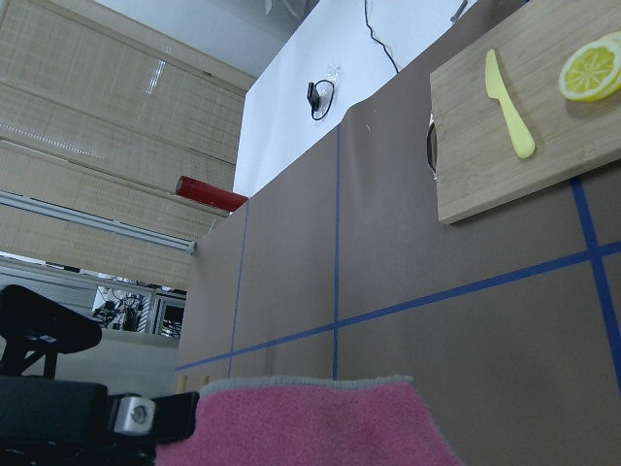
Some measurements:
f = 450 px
### Quick one: depth of the point at (345, 49)? (Unit: centimeters)
The depth is 117.8 cm.

### Does the point at (329, 239) or the point at (382, 221) sit farther from the camera?
I think the point at (329, 239).

### Depth reading at the point at (468, 311)? (Unit: centimeters)
About 51.1 cm.

### whether the point at (529, 139) is farther from the viewer than the point at (86, 249)
(Y/N)
N

